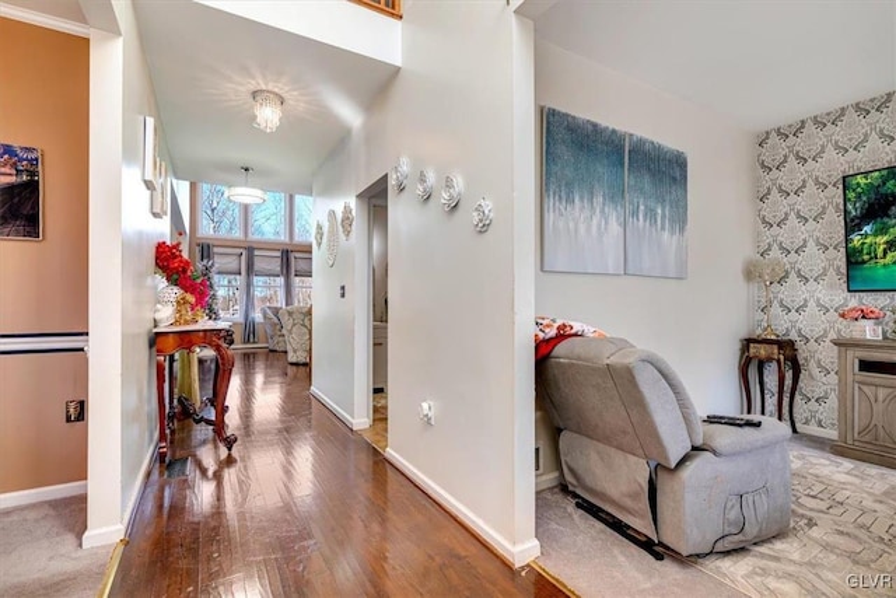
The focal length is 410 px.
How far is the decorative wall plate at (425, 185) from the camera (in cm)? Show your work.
Edges: (427, 168), (423, 201)
Physical size ≈ 19.6 cm
Size in the image = √((427 − 423)² + (201 − 168)²) = 33 px
Distance = focal length × physical size ÷ size in the image = 410 × 19.6 ÷ 33 = 243.5 cm
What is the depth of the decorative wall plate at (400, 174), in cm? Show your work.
Edges: (403, 156), (397, 193)
Physical size ≈ 24.6 cm
Size in the image = √((403 − 397)² + (193 − 156)²) = 37 px
Distance = focal length × physical size ÷ size in the image = 410 × 24.6 ÷ 37 = 272.6 cm
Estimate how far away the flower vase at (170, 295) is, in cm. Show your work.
Edges: (156, 293), (181, 293)
Physical size ≈ 17.9 cm
Size in the image = 181 − 156 = 25 px
Distance = focal length × physical size ÷ size in the image = 410 × 17.9 ÷ 25 = 293.6 cm
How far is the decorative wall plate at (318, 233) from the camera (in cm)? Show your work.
Edges: (320, 221), (317, 248)
Physical size ≈ 30.5 cm
Size in the image = √((320 − 317)² + (248 − 221)²) = 27 px
Distance = focal length × physical size ÷ size in the image = 410 × 30.5 ÷ 27 = 463.1 cm
